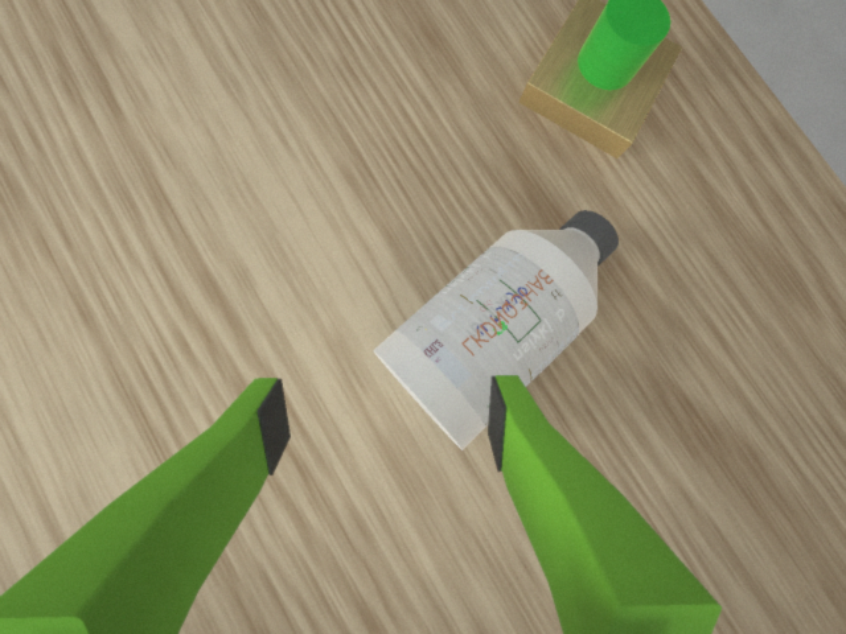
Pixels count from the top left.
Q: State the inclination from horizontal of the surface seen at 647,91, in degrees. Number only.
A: 0
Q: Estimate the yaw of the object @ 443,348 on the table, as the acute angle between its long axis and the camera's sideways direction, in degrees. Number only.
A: 42
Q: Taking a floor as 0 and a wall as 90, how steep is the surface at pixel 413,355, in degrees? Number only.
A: 31
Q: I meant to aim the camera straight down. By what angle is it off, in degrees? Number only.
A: 11
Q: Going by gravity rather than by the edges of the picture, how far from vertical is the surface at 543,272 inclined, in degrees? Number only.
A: 82
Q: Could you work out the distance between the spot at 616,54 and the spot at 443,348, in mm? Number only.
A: 209
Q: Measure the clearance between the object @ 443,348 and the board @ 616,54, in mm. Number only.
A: 75
